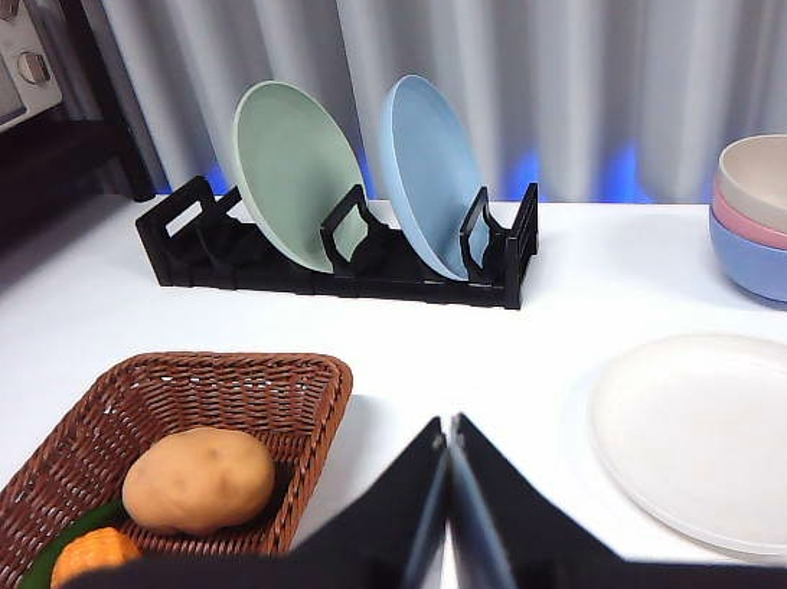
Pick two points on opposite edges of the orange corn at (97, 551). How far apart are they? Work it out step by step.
Actual span ≈ 4.6 cm
Opposite edges: (52, 571), (130, 538)
Apparent span = √((130 - 52)² + (571 - 538)²) = 85 px
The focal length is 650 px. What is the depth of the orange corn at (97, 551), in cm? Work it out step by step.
Depth = focal length · actual span / apparent span = 650 · 4.6 / 85 = 35.2 cm
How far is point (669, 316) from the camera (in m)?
0.596
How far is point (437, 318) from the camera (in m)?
0.627
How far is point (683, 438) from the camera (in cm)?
47.0
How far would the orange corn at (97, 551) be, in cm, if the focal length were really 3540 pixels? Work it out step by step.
Depth = focal length · actual span / apparent span = 3540 · 4.6 / 85 = 191.6 cm
